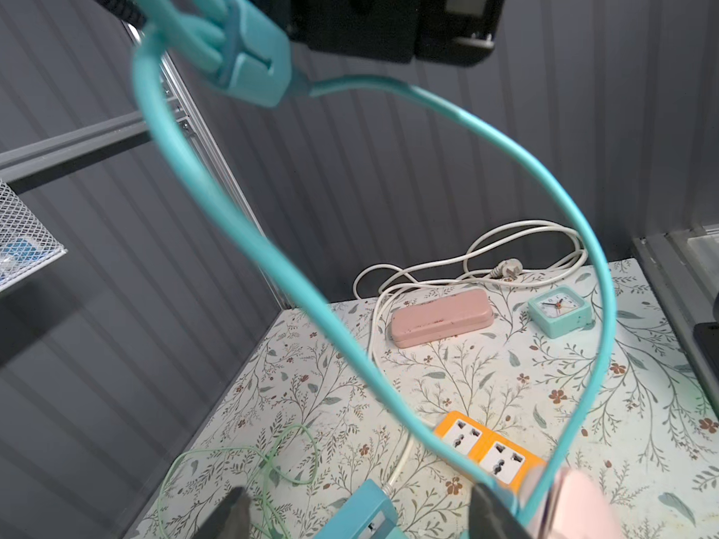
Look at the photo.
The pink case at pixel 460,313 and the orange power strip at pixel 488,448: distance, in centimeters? Approximately 22.8 cm
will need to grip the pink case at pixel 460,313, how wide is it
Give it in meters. Approximately 0.065 m
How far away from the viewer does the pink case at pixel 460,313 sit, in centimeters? Approximately 55.5 cm
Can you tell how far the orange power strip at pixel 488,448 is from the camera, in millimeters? Approximately 370 mm
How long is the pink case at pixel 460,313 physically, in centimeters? Approximately 16.3 cm
